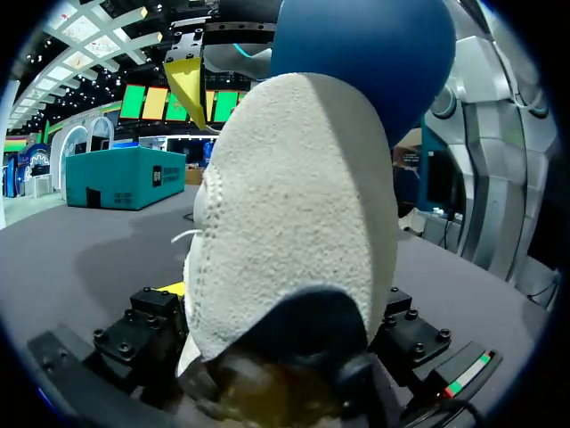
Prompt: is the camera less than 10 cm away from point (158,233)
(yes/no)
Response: No

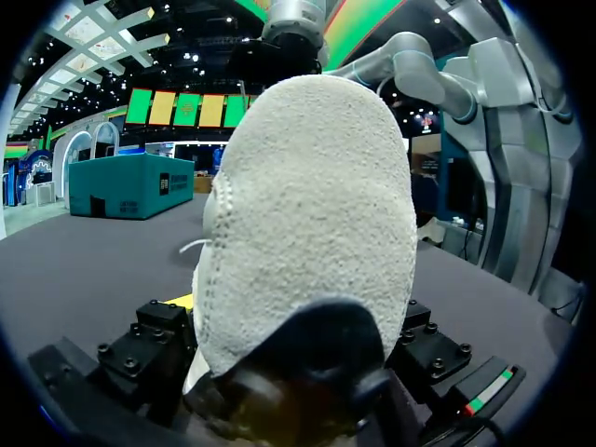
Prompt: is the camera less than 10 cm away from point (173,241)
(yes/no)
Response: No

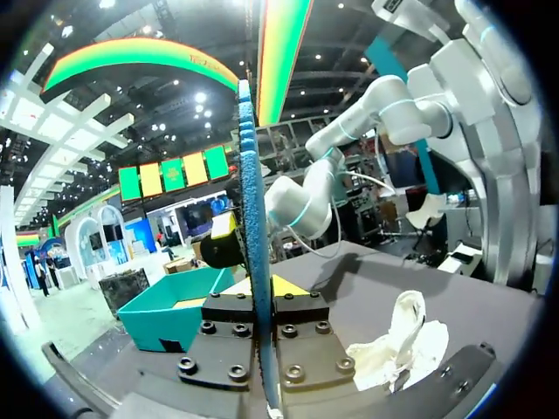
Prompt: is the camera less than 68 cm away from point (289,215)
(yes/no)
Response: Yes

